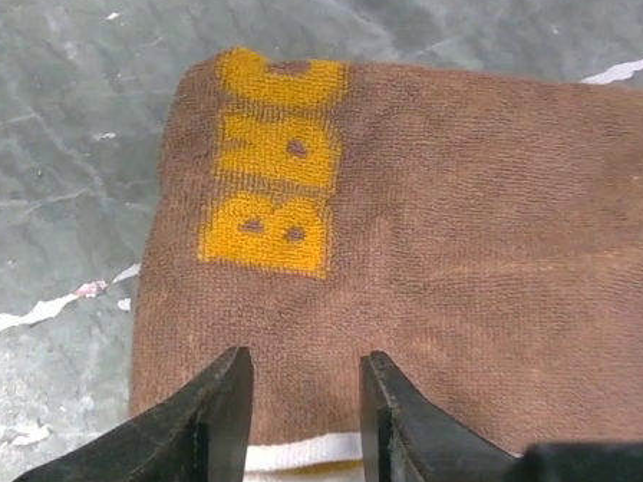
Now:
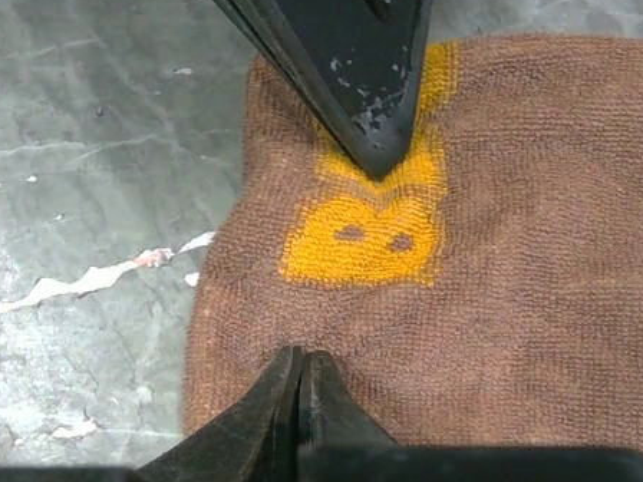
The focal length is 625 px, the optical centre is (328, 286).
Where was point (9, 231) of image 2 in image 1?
out of view
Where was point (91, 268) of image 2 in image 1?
[38, 302]
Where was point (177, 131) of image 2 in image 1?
[105, 184]
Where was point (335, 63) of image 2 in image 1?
moved
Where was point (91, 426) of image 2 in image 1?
[44, 433]
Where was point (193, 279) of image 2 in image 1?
[124, 302]
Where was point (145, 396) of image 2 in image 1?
[89, 404]
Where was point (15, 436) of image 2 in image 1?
out of view
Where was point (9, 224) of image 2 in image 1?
out of view
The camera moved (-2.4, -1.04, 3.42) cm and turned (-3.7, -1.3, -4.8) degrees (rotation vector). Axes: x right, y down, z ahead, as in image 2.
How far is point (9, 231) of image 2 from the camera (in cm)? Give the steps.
In image 1: out of view, so can't triangulate
Depth ~ 16.4 cm
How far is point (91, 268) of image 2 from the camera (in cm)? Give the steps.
In image 1: (38, 302)
Lens distortion: small
With the camera's turn undone = (38, 302) rotated by (3.7, 1.3, 4.8) degrees = (56, 238)
Disparity in x = 56 - 91 = -35 px
Pixels from centre = 56 - 328 = -272 px
Depth = (focal length * move right - pixels from centre * move ahead) / disparity = (625 * (-2.4) - (-272) * 3.42) / (-35) = (-1500 - (-930.24)) / (-35) = -569.76 / (-35) = 16.3 cm
